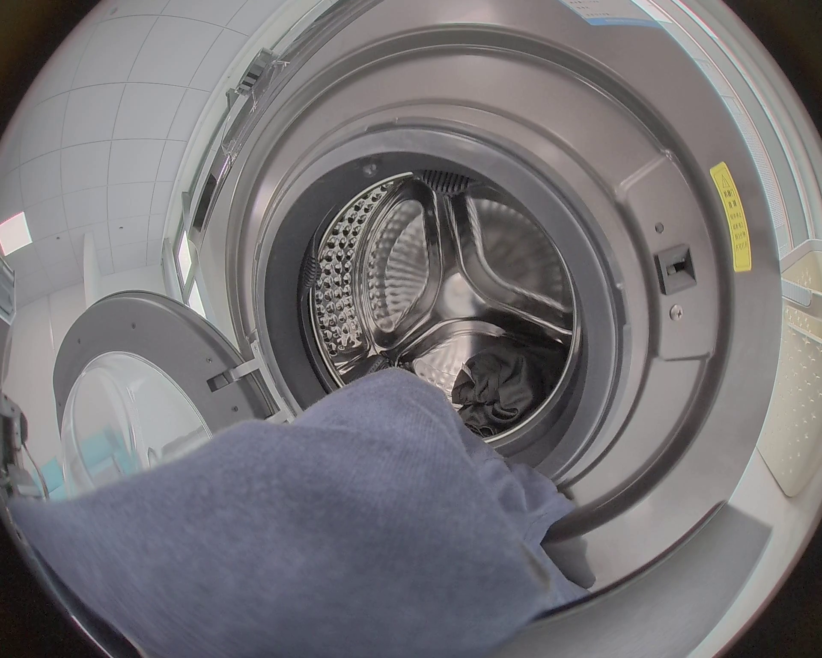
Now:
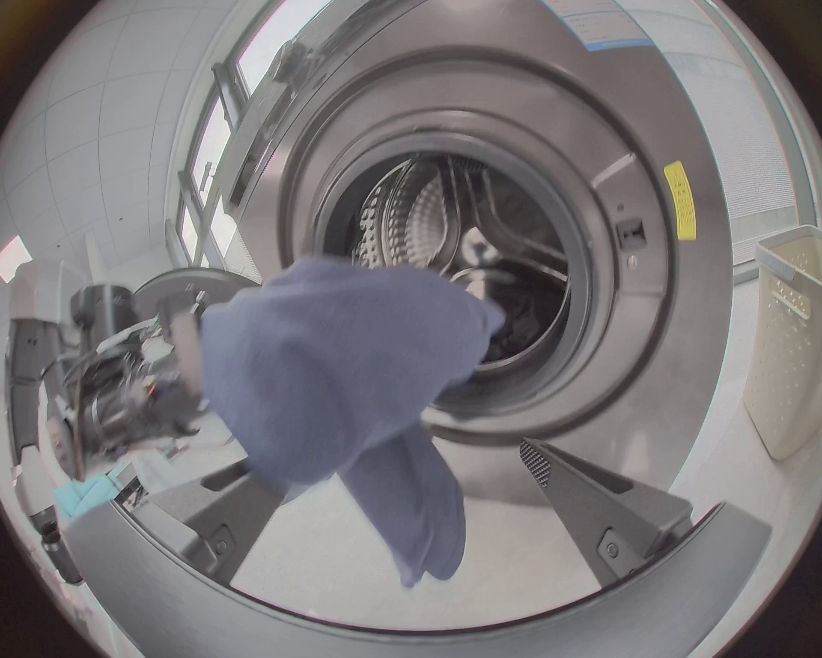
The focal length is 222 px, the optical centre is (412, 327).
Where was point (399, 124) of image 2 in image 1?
[351, 128]
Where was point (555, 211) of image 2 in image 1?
[567, 236]
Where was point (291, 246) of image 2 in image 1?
[242, 282]
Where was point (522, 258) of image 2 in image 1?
[513, 308]
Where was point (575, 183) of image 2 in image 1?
[594, 194]
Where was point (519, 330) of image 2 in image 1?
[506, 398]
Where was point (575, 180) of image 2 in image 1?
[594, 189]
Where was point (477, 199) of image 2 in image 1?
[462, 241]
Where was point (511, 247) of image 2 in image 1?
[499, 295]
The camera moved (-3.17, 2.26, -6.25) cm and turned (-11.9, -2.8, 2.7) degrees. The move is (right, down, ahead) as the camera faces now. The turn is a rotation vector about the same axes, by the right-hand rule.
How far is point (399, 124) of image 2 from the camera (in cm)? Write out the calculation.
Match in image 1: (351, 128)
Lens distortion: too large to triangulate
Estimated depth ~ 14.9 cm
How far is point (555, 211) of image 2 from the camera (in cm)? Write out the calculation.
Match in image 1: (567, 236)
Lens distortion: too large to triangulate
Estimated depth ~ 13.4 cm
